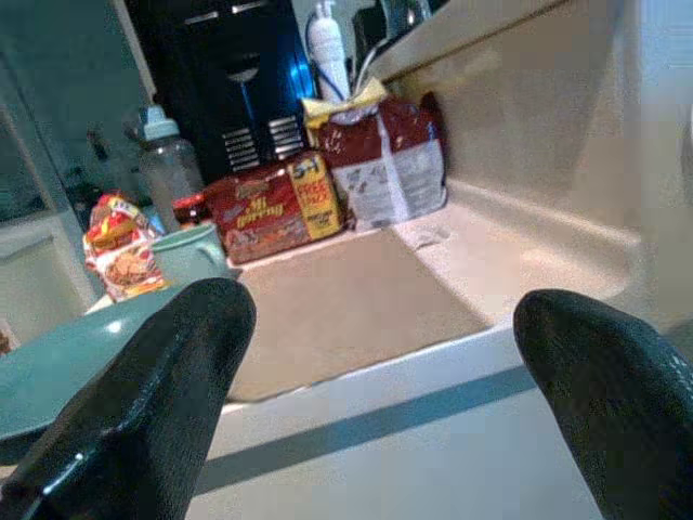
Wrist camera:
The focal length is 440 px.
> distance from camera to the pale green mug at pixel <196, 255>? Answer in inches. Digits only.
20.1
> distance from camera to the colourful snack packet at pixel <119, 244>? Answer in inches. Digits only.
24.2
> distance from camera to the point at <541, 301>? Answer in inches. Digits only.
3.7
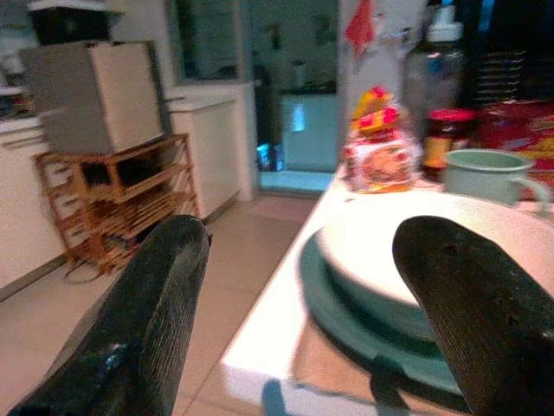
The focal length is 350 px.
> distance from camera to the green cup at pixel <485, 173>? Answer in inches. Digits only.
14.1
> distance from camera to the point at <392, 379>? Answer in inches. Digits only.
8.3
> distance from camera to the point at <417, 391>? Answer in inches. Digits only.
7.9
